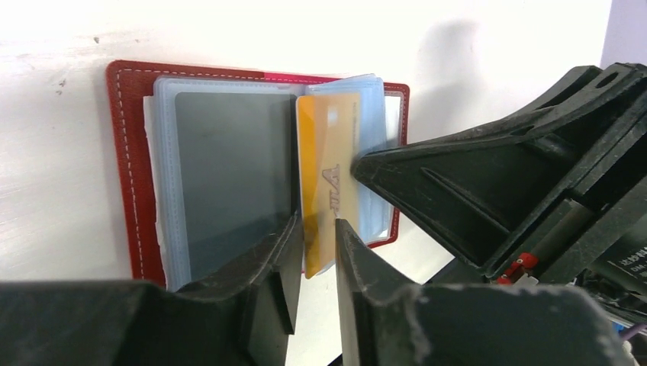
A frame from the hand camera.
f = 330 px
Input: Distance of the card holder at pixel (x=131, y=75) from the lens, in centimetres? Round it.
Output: Around 11 cm
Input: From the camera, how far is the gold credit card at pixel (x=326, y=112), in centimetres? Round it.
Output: Around 16 cm
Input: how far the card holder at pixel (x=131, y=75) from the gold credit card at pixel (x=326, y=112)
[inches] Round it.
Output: Around 3 in
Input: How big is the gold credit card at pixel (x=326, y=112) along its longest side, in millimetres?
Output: Around 87 mm
